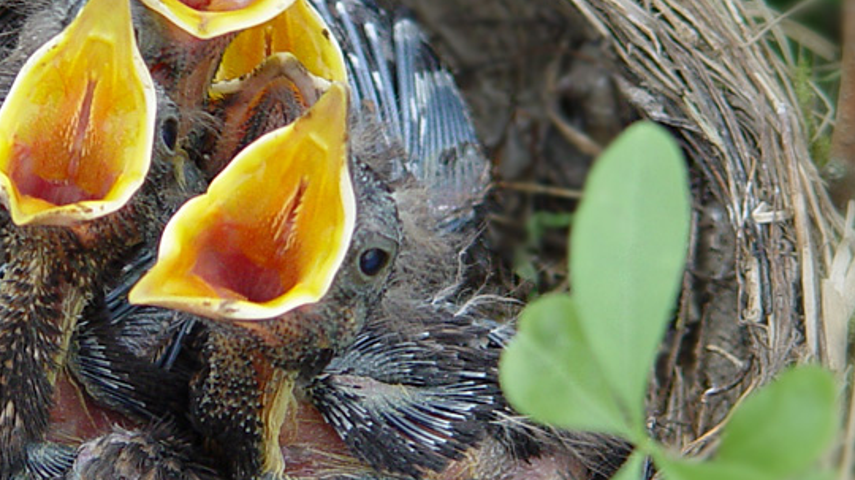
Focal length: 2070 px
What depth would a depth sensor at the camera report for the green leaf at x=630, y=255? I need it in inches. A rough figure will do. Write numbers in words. eight inches
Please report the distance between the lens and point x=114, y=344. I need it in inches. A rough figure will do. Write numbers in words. eleven inches
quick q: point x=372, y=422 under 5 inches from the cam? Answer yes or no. no
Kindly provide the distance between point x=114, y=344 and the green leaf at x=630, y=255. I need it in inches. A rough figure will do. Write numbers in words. four inches
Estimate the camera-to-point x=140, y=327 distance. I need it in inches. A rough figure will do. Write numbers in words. eleven inches
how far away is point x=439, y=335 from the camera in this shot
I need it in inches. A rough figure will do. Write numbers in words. eleven inches
